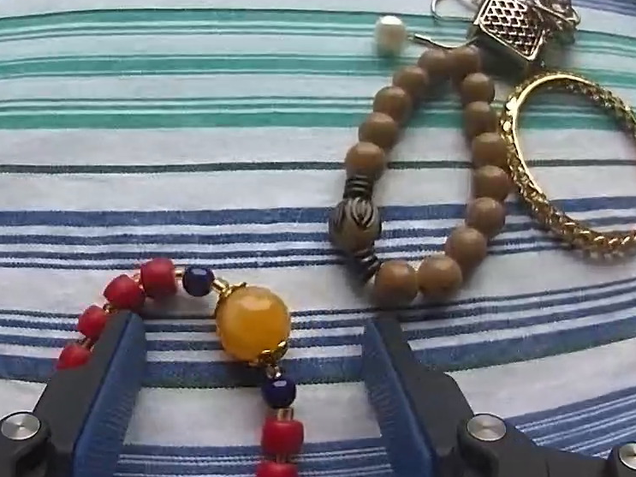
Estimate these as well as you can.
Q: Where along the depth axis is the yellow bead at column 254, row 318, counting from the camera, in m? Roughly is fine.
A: 0.11 meters
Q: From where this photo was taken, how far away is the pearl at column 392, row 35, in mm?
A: 160 millimeters
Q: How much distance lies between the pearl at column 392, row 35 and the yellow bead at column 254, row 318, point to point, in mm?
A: 101 millimeters
